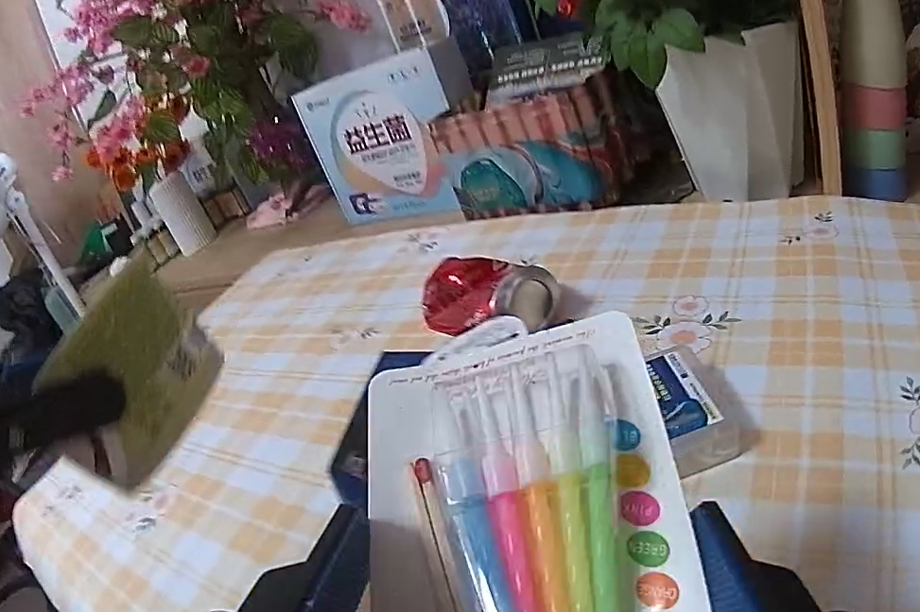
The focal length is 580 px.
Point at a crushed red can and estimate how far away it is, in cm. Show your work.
Location: (462, 290)
Endpoints: (423, 296), (558, 296)
Apparent span = 558 - 423 = 135 px
Real span ≈ 10.6 cm
Depth = focal length × real span / apparent span = 580 × 10.6 / 135 = 45.5 cm
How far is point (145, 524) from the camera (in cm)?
39.6
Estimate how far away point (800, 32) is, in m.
0.445
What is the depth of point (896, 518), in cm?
23.5
